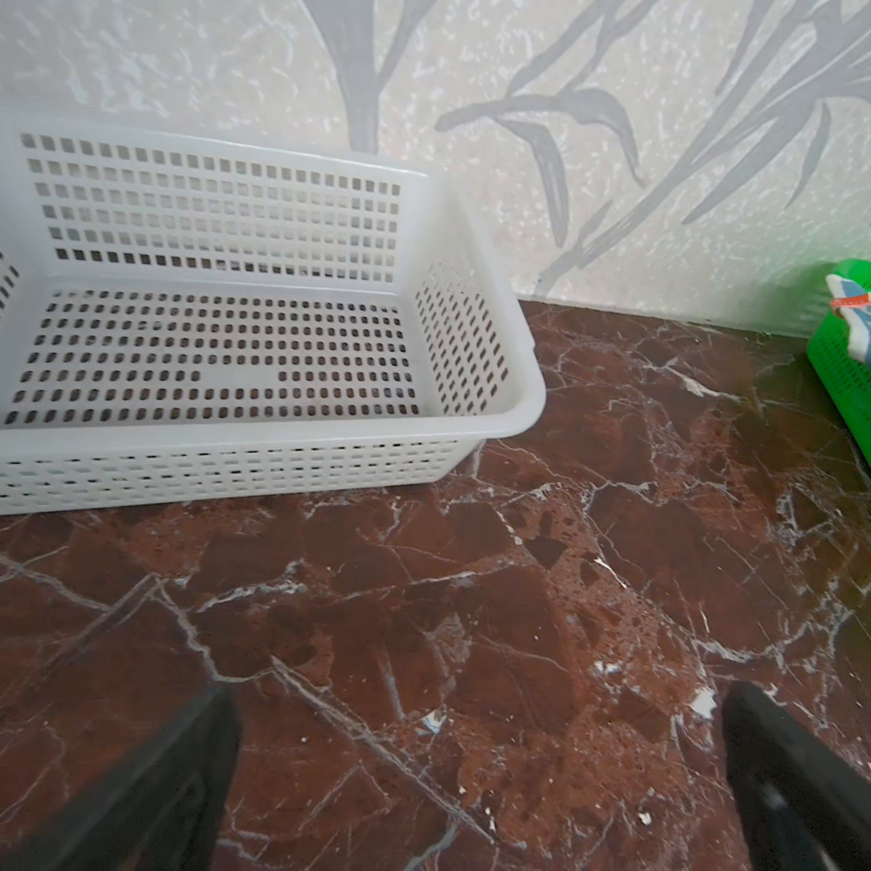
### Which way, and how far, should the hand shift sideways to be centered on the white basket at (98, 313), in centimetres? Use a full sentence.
In the left-right direction, the white basket at (98, 313) is displaced from the claw by 28 cm left.

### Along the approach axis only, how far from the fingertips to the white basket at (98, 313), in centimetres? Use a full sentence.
Depth-wise, along the approach, the white basket at (98, 313) lies in front of the fingers by 30 cm.

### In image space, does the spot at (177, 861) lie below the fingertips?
Yes.

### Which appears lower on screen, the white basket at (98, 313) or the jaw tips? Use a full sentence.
The jaw tips are lower in the photo.

